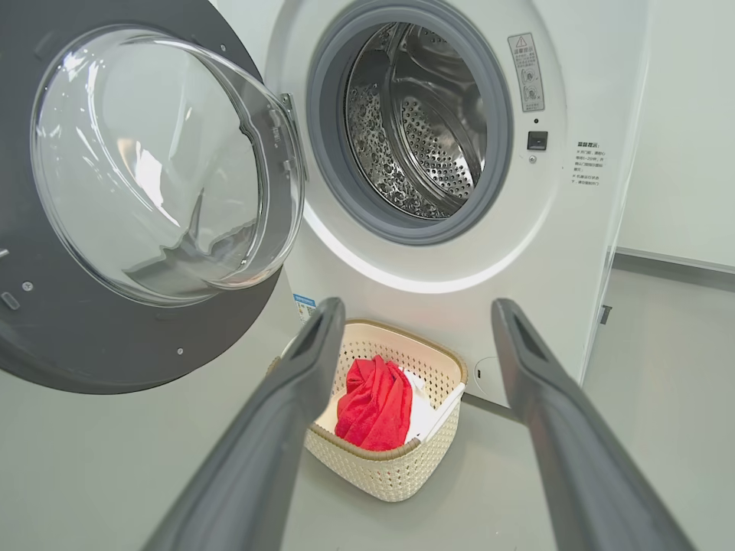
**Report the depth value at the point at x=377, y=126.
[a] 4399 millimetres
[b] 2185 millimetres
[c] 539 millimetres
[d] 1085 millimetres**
c

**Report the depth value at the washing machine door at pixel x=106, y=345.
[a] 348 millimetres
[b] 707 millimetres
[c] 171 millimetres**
a

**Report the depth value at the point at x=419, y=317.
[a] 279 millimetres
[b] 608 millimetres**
b

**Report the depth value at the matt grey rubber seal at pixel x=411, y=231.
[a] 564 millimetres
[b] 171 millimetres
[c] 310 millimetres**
a

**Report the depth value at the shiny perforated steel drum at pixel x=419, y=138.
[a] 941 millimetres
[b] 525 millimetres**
b

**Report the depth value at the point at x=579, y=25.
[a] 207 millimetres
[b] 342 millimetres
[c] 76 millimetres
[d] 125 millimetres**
b

